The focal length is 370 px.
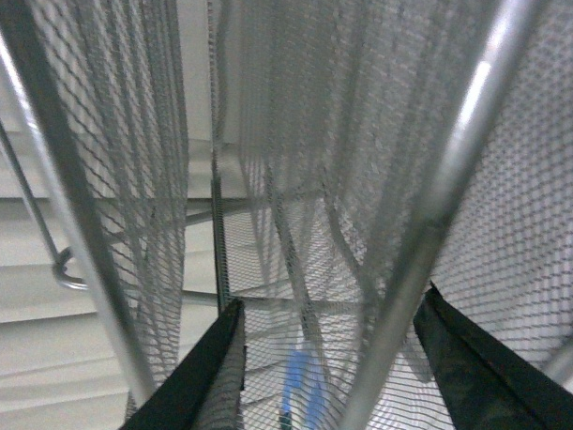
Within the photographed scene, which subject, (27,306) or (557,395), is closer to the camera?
(557,395)

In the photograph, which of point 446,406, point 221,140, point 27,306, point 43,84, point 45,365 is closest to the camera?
point 43,84

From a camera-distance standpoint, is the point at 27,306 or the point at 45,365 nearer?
the point at 27,306

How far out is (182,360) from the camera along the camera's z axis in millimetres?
74

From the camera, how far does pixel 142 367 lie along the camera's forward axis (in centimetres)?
9.2

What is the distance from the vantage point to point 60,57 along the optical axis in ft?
0.220

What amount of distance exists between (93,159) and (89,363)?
59.8 cm

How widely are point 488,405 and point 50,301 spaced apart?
521 mm

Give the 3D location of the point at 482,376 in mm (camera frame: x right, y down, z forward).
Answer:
(38, 31, 71)

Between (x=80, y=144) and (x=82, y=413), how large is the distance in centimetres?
72.8

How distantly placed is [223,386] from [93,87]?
7.1cm

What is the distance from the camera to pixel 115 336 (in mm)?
83

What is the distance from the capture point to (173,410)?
62 mm

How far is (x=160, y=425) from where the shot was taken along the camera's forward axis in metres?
0.060

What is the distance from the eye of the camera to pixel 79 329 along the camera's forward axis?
1.671 feet

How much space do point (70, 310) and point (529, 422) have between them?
0.533 meters

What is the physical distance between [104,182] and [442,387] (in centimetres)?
9.0

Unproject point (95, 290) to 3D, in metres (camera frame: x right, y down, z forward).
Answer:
(-0.039, 0.016, 0.076)

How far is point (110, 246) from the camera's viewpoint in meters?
0.077

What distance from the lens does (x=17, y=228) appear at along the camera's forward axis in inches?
15.50

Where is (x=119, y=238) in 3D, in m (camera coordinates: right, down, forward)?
(-0.038, 0.005, 0.085)

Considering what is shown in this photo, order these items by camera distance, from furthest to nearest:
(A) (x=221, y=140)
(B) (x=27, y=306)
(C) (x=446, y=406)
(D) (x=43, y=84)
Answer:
(B) (x=27, y=306) > (A) (x=221, y=140) > (C) (x=446, y=406) > (D) (x=43, y=84)

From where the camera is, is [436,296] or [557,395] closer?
[557,395]
